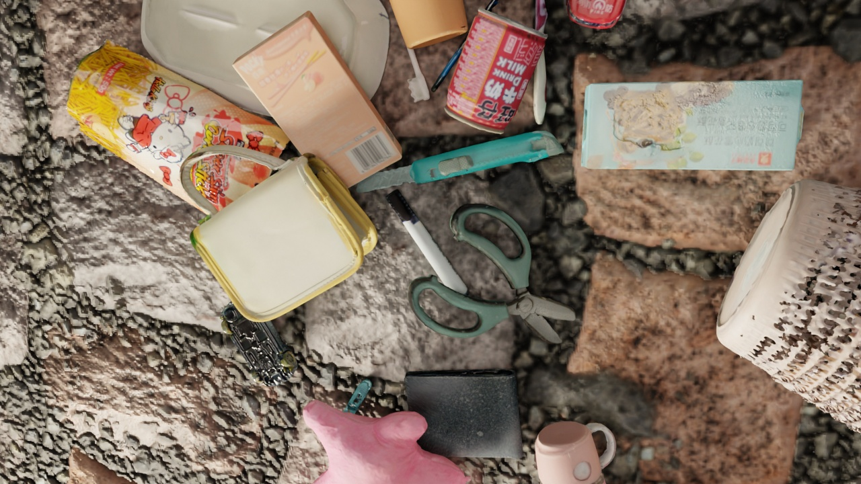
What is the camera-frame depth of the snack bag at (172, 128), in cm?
63.3
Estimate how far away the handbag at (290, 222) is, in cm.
60.9
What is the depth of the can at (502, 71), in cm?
55.2
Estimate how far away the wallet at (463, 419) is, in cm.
65.3
